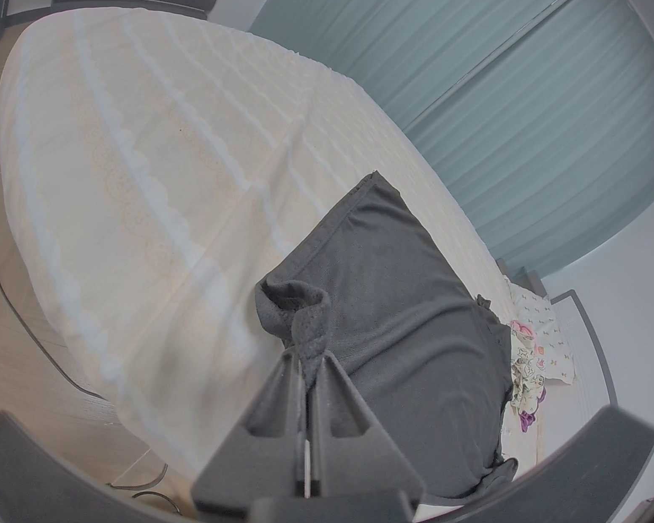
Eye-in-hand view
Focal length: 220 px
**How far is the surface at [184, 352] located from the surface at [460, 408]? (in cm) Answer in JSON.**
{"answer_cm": 32.6}

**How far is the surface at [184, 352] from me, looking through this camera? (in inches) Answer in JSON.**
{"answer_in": 3.8}

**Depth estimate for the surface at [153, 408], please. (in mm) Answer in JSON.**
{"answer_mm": 79}

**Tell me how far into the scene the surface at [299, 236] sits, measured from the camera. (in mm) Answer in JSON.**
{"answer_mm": 193}

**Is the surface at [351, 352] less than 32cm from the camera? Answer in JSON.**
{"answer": true}

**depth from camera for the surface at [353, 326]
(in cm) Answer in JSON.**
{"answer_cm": 18.2}

